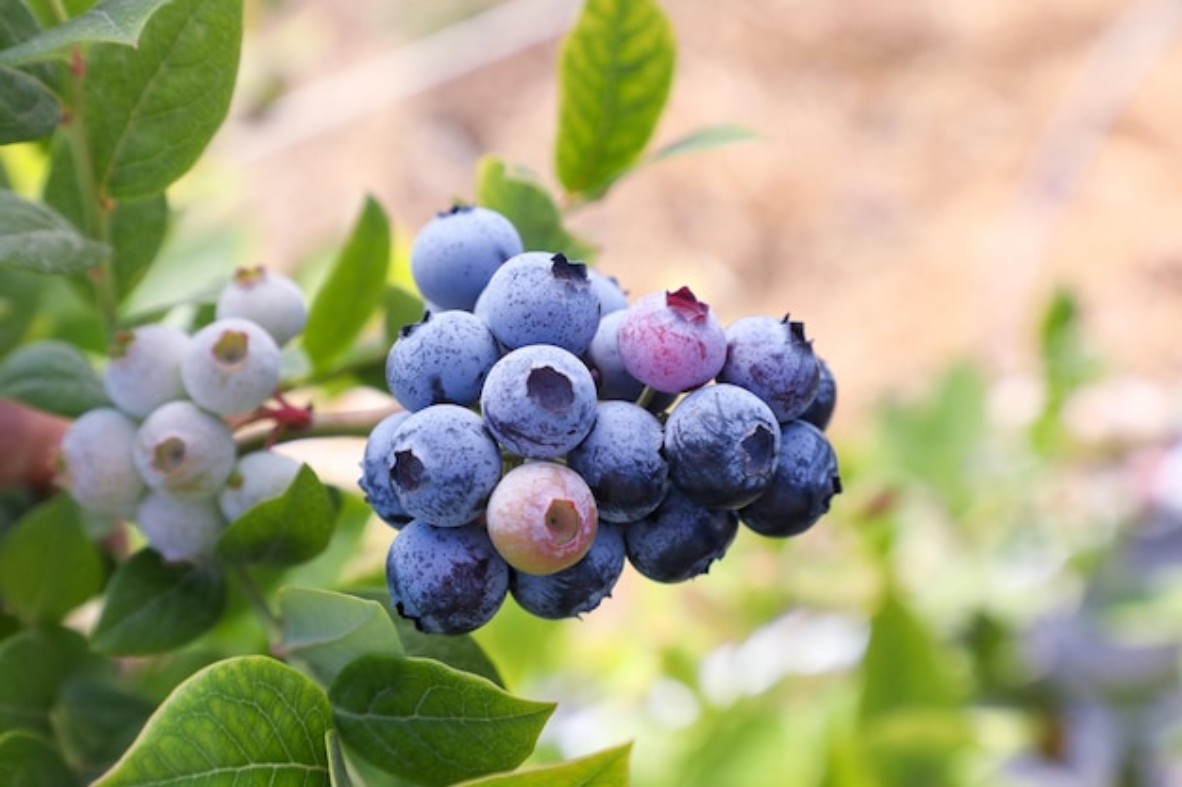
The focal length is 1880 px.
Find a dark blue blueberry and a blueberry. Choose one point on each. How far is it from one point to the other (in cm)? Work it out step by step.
Dark blue blueberry: at (540, 302), depth ≈ 23.7 cm
Blueberry: at (446, 578), depth ≈ 23.5 cm
Offset in the image plane ≈ 3.6 cm
Depth offset = 23.7 − 23.5 = 0.2 cm
Straight-line distance = √(offset in the image plane² + depth offset²) = √(3.6² + 0.2²) = 3.6 cm
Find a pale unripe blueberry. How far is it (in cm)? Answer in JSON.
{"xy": [542, 518], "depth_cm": 22.7}
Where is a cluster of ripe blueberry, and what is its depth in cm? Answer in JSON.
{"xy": [578, 433], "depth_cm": 23.4}
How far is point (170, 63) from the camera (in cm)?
26.6
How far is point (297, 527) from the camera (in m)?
0.269
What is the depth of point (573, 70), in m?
0.317
